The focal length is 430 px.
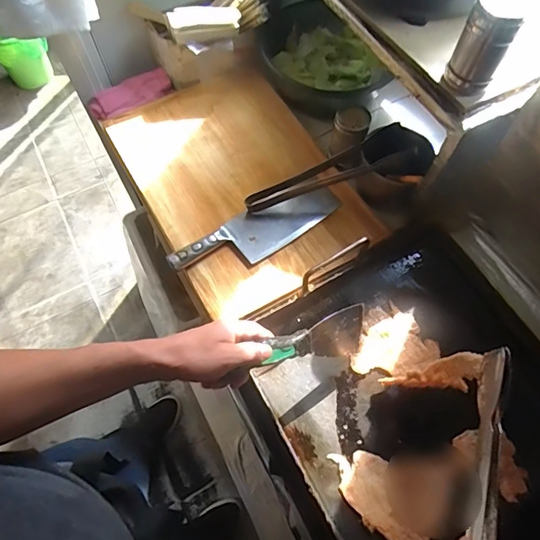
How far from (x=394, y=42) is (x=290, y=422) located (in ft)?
1.934

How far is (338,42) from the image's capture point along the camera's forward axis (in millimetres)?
916

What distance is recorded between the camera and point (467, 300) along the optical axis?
87.5 cm

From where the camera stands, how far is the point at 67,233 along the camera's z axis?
1676 millimetres

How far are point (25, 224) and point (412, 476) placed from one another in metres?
1.717

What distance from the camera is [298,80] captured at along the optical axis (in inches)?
34.01

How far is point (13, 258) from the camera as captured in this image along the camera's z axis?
5.463 feet

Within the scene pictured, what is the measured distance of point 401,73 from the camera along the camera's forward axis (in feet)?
2.084

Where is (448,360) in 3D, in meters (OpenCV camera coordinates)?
(0.215, 0.108, 0.527)

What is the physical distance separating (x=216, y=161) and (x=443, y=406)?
1.800ft

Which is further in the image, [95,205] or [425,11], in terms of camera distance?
[95,205]

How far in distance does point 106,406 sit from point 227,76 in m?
1.041

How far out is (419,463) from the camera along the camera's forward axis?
0.603 metres

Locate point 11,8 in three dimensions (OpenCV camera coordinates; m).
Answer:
(-0.385, -0.390, 0.632)

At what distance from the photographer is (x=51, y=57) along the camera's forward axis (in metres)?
1.977

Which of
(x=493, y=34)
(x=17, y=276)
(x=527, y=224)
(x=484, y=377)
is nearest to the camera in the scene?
(x=484, y=377)

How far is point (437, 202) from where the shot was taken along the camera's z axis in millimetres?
727

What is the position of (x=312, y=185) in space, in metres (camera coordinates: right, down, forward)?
(0.071, -0.141, 0.719)

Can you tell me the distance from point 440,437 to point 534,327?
0.259m

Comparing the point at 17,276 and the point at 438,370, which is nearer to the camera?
the point at 438,370

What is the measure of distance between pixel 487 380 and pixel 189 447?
1.090 m

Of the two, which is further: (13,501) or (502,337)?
(502,337)

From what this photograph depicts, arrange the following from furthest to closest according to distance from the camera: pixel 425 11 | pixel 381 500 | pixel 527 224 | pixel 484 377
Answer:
pixel 527 224, pixel 425 11, pixel 381 500, pixel 484 377
